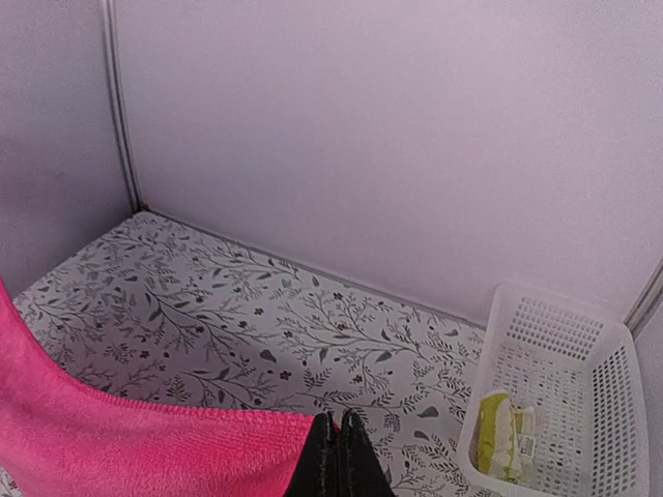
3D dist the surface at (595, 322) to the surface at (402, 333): 339 mm
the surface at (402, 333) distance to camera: 573 mm
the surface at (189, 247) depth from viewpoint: 738 mm
